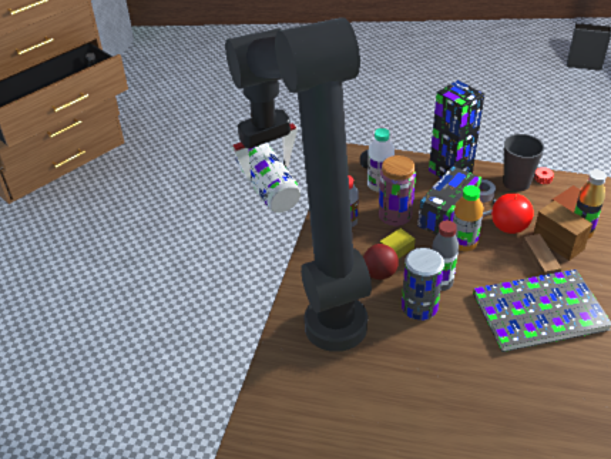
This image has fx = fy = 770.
**Question:** How far away does the bottle at (467, 218) sit from the point where this was shot? (Unit: feet)
**Answer:** 4.7

**Question:** Between the block at (563, 230) and the point at (224, 198), how far is it? (Unit: feet)
**Answer:** 5.7

**Question:** I need to know if the book at (540, 310) is closer than 7 feet to the camera. (yes/no)
**Answer:** Yes

**Question:** When you look at this photo, can you tell me which of the two, the block at (563, 230) or the point at (94, 445), is positioned farther away from the camera that took it?
**Answer:** point at (94, 445)

**Question:** I'd like to know the distance between the bottle at (467, 218) and the book at (540, 310). (Unit: feet)
**Answer:** 0.7

**Question:** Depth of the point at (224, 198) from the viewer? (Unit: feet)
**Answer:** 9.8

**Question:** what depth is the point at (20, 425) at
(Unit: feet)
**Answer:** 7.4

